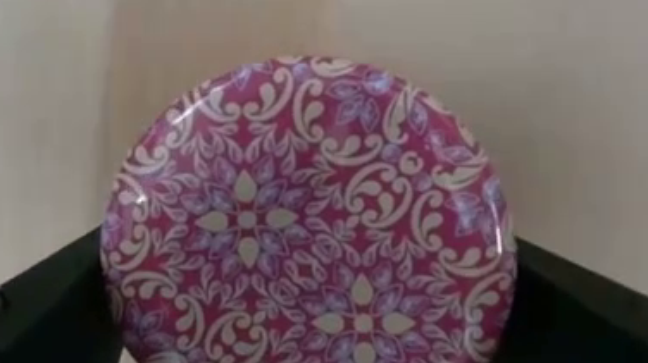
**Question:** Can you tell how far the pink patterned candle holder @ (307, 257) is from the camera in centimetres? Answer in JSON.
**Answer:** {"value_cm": 7.9}

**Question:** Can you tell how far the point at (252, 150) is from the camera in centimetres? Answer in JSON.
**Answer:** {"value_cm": 7.7}

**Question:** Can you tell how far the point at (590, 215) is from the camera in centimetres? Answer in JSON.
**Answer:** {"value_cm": 12.7}

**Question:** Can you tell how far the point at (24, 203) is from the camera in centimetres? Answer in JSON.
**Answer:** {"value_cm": 12.3}

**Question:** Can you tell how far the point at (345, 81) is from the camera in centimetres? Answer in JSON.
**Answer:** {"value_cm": 7.7}

